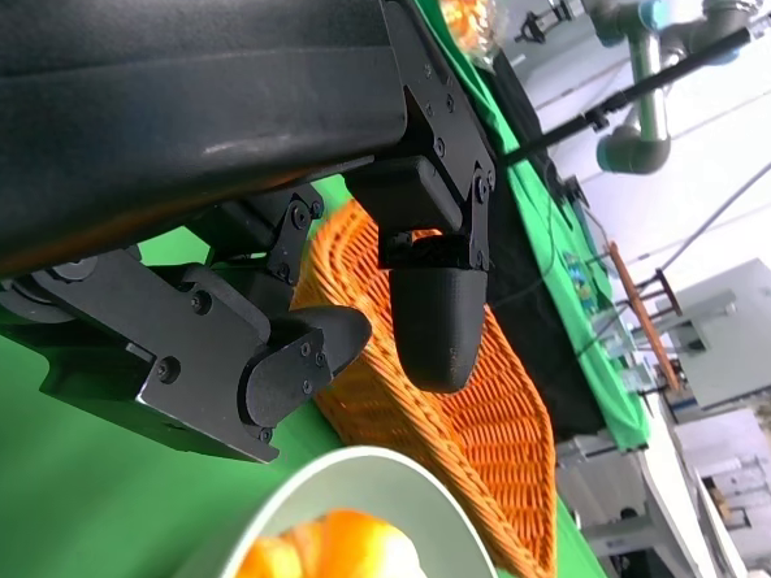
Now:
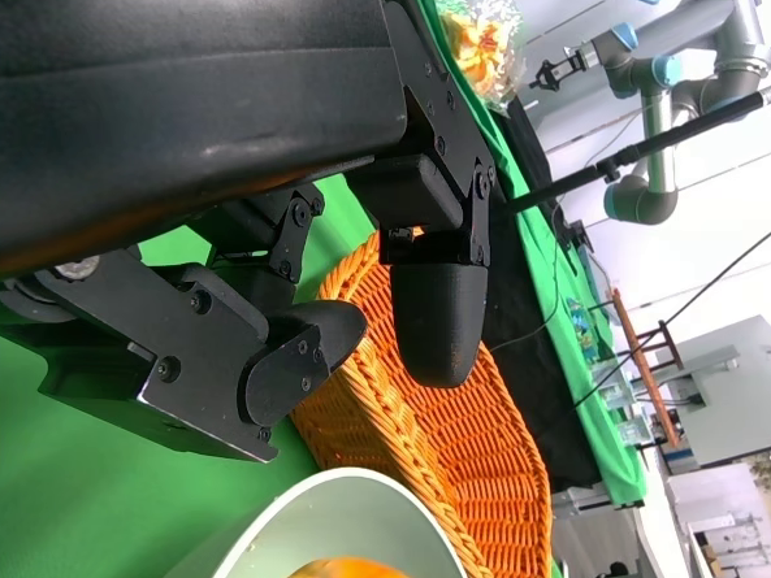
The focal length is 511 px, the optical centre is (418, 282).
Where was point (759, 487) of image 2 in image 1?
[764, 430]
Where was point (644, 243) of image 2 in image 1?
[638, 192]
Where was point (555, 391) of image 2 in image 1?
[556, 344]
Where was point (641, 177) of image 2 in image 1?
[633, 126]
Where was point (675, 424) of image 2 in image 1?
[678, 373]
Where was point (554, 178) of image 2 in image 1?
[544, 131]
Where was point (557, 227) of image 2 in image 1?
[550, 183]
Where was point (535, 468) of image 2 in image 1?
[536, 411]
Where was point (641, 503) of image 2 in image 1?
[645, 446]
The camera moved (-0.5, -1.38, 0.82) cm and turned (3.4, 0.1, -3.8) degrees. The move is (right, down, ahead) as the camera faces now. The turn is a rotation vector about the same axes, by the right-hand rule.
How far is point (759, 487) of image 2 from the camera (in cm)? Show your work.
Match in image 1: (764, 430)
Lens distortion: small
Corrected for the turn = (764, 430) rotated by (-3.4, -0.1, 3.8) degrees = (758, 487)
Shift in x = 758 - 759 = -1 px, too small to triangulate
Depth ≈ 517.3 cm
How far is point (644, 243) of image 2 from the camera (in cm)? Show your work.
Match in image 1: (638, 192)
Lens distortion: small
Corrected for the turn = (638, 192) rotated by (-3.4, -0.1, 3.8) degrees = (640, 238)
Shift in y = 238 - 243 = -5 px, too small to triangulate
Depth ≈ 172.6 cm
